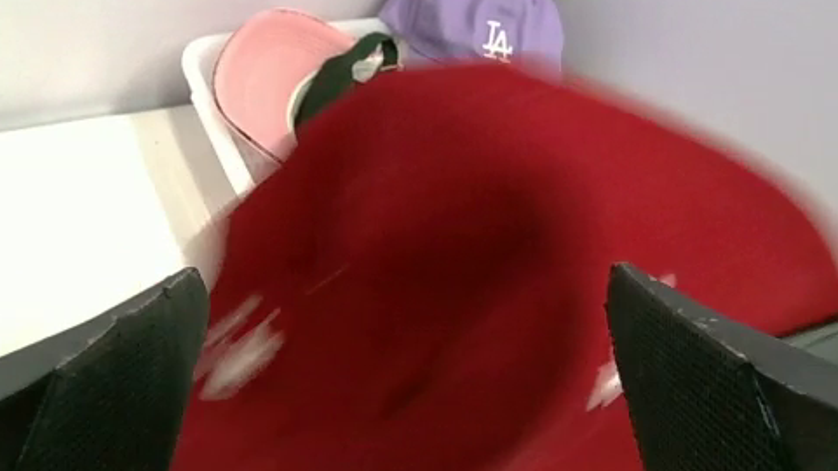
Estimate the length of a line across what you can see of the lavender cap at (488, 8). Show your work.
Physical span ≈ 18.7 cm
Edges: (382, 2), (558, 13)
Span in pixels = sqrt((558 - 382)^2 + (13 - 2)^2) = 176 px
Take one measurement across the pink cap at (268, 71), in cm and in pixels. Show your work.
Physical span ≈ 8.1 cm
Edges: (225, 44), (300, 91)
Span in pixels = sqrt((300 - 225)^2 + (91 - 44)^2) = 89 px
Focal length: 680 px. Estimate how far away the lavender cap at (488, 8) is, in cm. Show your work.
Depth = focal length * physical span / span in pixels = 680 * 18.7 / 176 = 72.2 cm
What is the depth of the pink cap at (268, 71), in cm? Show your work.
Depth = focal length * physical span / span in pixels = 680 * 8.1 / 89 = 61.9 cm
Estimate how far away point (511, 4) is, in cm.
68.3
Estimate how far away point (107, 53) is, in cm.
60.4
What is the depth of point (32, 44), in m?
0.555
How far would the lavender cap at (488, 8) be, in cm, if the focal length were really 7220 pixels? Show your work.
Depth = focal length * physical span / span in pixels = 7220 * 18.7 / 176 = 767.1 cm
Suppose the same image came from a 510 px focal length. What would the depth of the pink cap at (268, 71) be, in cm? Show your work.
Depth = focal length * physical span / span in pixels = 510 * 8.1 / 89 = 46.4 cm
